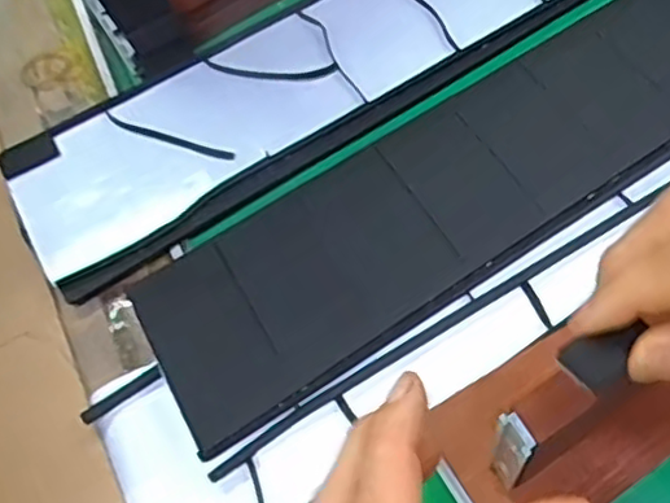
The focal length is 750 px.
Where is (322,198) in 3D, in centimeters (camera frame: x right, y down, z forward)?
(-0.6, -2.8, 40.4)

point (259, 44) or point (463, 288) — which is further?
point (259, 44)

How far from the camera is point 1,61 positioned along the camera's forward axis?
1.701 ft

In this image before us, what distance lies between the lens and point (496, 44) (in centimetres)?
43.0

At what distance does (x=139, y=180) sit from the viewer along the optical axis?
0.44 meters

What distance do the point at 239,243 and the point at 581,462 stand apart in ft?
0.66

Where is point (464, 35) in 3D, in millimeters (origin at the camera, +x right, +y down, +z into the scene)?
(78, -130, 436)

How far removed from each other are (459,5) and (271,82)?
0.12 meters

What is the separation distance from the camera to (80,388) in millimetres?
409

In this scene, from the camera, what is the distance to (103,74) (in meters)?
0.49

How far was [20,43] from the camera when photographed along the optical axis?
1.710 ft

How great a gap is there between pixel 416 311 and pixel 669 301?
19.4cm

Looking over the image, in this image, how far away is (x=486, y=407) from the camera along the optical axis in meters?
0.31

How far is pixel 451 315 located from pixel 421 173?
0.254ft

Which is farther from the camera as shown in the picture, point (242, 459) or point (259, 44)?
point (259, 44)

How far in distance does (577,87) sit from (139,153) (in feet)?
0.83

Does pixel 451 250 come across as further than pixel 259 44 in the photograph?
No

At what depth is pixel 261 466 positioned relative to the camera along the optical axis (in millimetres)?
371

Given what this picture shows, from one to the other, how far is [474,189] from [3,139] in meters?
0.29

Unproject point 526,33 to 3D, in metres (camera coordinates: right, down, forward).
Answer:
(0.114, -0.131, 0.426)

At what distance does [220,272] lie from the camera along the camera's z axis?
39.5 cm
